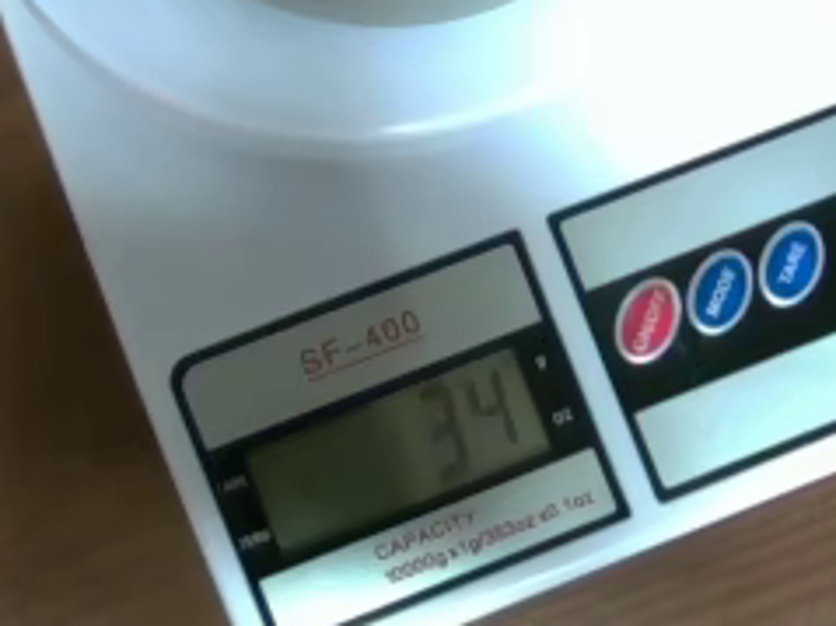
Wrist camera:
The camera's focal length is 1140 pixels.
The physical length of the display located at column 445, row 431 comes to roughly 51 mm.
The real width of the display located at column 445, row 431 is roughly 19 mm.
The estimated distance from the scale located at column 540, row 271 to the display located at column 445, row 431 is 34 mm.
